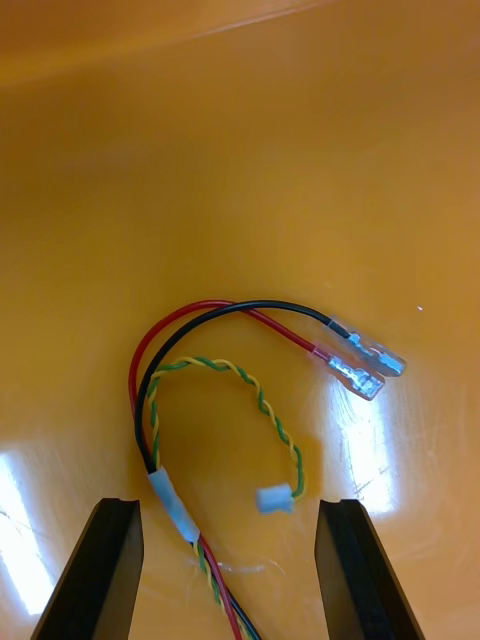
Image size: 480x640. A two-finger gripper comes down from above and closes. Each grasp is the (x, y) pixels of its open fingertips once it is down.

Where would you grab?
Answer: [[175, 311], [201, 411]]

